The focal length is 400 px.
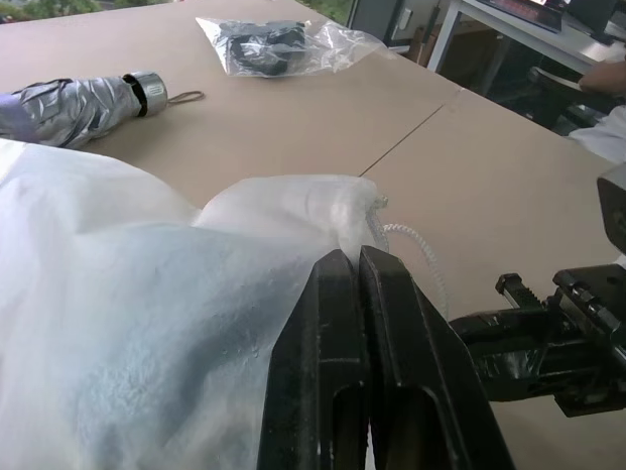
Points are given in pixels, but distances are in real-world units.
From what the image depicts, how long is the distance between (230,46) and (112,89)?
202 mm

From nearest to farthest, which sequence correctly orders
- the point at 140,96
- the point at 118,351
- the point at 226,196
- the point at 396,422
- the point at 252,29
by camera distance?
the point at 396,422 → the point at 118,351 → the point at 226,196 → the point at 140,96 → the point at 252,29

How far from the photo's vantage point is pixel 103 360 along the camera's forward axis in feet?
0.27

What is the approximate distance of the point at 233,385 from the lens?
0.08 metres

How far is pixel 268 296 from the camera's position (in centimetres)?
8.5

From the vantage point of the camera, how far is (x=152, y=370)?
0.08m

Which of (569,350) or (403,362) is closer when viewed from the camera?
(403,362)

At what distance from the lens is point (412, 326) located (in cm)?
6.6

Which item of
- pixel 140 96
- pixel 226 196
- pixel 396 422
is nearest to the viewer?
pixel 396 422

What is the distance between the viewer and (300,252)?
9.5cm

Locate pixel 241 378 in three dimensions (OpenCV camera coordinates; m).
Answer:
(-0.014, 0.028, 0.076)

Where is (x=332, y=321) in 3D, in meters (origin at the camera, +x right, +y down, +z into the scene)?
(0.003, 0.014, 0.063)

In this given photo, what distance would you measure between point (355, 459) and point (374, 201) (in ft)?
0.23

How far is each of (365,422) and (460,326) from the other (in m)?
0.10

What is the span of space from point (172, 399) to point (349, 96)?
1.644 ft

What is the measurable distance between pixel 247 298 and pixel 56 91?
0.35 meters

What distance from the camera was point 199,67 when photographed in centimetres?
50.2

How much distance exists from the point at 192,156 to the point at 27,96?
134mm

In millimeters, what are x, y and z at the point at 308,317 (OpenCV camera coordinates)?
(-1, 13, 65)

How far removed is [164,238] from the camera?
96mm

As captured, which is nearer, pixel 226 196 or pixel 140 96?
pixel 226 196

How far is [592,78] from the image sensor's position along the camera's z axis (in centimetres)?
104.8

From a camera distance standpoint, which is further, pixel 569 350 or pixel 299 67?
pixel 299 67
